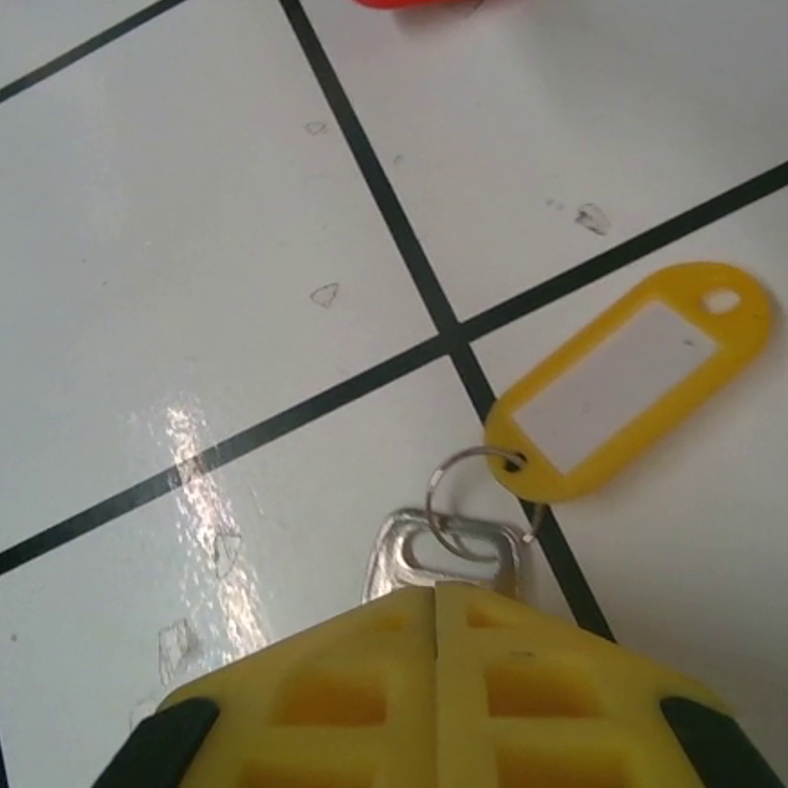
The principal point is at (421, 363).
Question: Measured from the gripper fingertips, where does the yellow tag sit? Use centimetres and the camera axes x right, y down, z forward, and give x, y, z.
Answer: [3.1, -3.1, 1.9]

Question: camera frame (x right, y down, z forward): where is the silvery key relative to the fingertip point, in centimetres?
Answer: [-0.5, -0.4, 2.0]

